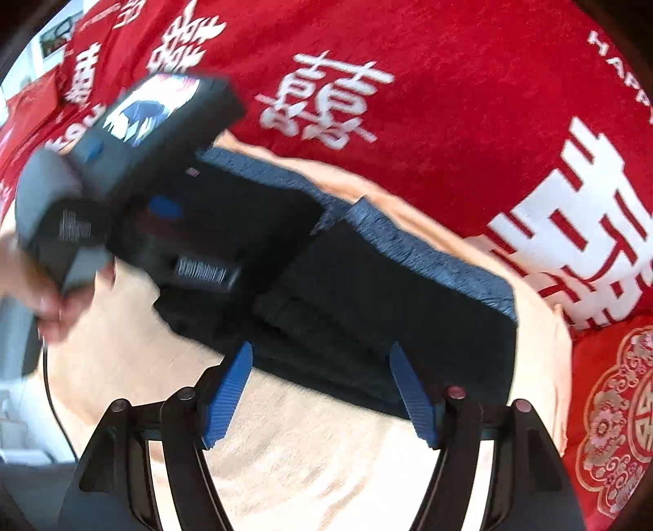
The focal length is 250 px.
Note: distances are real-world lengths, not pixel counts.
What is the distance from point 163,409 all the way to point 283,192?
27.1cm

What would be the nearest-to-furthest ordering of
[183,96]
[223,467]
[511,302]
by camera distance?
[183,96], [223,467], [511,302]

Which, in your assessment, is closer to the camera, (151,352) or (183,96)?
(183,96)

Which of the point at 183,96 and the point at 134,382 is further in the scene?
the point at 134,382

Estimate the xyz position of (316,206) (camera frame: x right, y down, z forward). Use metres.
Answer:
(-0.004, -0.082, 0.279)

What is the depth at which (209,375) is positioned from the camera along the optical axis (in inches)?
3.31

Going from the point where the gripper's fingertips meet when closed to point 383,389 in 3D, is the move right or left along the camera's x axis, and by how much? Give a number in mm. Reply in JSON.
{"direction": "right", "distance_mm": 53}

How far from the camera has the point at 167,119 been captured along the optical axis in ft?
0.325

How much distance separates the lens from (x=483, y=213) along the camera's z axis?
0.276 meters

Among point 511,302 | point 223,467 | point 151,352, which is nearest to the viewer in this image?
point 223,467

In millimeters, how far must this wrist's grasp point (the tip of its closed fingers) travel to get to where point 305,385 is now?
80

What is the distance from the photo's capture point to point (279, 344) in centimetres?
20.3

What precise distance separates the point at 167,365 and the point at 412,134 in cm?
37.0

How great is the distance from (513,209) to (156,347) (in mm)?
440

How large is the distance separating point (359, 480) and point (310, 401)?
0.271 feet

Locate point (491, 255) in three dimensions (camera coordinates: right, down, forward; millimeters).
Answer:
(256, -34, 310)

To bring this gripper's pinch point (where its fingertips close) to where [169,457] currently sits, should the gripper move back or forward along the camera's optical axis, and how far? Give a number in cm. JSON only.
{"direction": "back", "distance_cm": 8.5}

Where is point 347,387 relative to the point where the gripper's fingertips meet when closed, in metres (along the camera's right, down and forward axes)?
(0.022, 0.054, 0.064)

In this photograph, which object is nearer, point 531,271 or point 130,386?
point 130,386

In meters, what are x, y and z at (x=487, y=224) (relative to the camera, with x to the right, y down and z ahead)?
(0.230, -0.073, 0.281)

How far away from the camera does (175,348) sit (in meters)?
0.200

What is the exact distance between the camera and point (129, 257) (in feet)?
0.372

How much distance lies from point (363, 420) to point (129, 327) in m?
0.242

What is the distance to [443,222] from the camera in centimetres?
32.1

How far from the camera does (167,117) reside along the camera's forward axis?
0.099 meters

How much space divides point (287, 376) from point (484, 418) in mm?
157

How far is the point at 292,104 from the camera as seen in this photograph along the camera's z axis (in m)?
0.299
